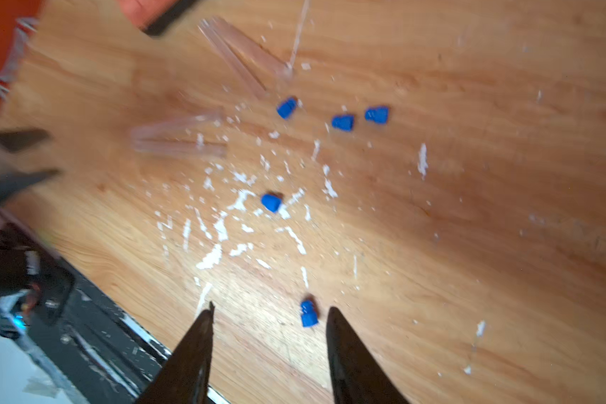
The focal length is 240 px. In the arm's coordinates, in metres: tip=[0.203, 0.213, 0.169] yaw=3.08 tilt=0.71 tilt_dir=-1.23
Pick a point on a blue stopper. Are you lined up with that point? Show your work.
Blue stopper: pixel (272, 202)
Spot straight below the gripper: (321, 267)
Error right in the image ≈ -0.050 m
Error up in the image ≈ 0.063 m
Image right, in the arm's axes = (cos(yaw), sin(yaw)) = (cos(3.08), sin(3.08)) = (-0.998, 0.062)
Image up, in the arm's axes = (-sin(yaw), cos(yaw)) = (-0.062, -0.998)
Move = error right × image right + error up × image up = -0.050 × (-0.998, 0.062) + 0.063 × (-0.062, -0.998) = (0.046, -0.066) m
Goal = tip + move = (0.203, 0.213) + (0.046, -0.066) = (0.249, 0.147) m
Length of the move = √(0.046² + (-0.066)²) = 0.080 m
Lined up (within 0.02 m)? 0.080 ≥ 0.02, so no
